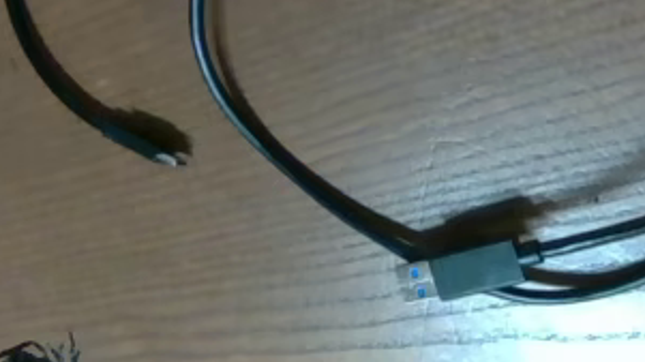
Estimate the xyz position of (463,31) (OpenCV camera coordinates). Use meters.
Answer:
(0.041, -0.043, 0.197)

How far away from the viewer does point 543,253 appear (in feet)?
0.669

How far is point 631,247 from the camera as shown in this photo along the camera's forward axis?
19.5cm

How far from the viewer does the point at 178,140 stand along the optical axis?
246 mm

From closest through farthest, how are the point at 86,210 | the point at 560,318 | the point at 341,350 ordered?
the point at 560,318 < the point at 341,350 < the point at 86,210

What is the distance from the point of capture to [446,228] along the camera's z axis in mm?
216

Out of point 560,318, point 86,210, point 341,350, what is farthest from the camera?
point 86,210

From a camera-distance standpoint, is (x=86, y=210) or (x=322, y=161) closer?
(x=322, y=161)

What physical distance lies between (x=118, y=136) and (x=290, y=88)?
0.066 metres

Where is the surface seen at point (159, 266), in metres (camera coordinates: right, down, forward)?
(-0.059, 0.031, 0.264)

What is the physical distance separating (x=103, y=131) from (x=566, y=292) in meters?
0.165

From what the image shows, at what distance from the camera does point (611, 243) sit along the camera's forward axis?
197 mm

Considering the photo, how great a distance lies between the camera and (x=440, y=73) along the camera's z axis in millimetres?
203

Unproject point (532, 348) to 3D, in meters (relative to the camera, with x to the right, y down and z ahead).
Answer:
(0.067, 0.053, 0.216)

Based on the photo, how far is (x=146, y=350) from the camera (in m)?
0.279

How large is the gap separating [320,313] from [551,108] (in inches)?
4.19

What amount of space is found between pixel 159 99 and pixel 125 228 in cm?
5.3

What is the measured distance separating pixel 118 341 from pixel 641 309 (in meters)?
0.194

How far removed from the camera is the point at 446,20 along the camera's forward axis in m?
0.198

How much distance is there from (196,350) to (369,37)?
5.40 inches

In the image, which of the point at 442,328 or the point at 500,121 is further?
the point at 442,328

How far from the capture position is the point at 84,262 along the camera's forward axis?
27.8cm

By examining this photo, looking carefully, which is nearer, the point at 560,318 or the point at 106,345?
the point at 560,318
